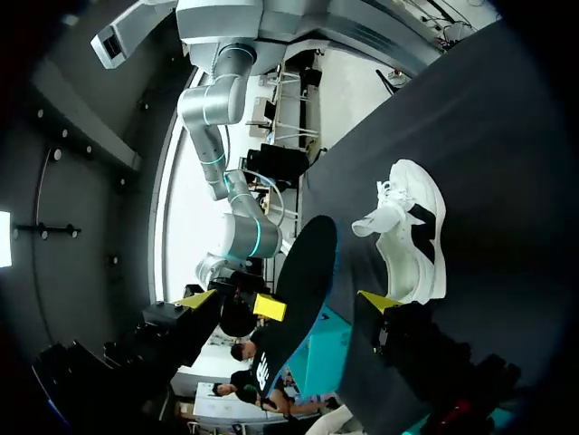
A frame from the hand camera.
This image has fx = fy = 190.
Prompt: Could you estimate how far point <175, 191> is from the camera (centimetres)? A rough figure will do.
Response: Its depth is about 304 cm.

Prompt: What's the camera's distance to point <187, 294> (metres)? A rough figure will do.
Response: I'd estimate 2.15 m.

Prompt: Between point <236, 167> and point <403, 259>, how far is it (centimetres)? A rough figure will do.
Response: The distance is about 342 cm.

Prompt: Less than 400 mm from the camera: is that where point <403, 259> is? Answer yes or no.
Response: yes

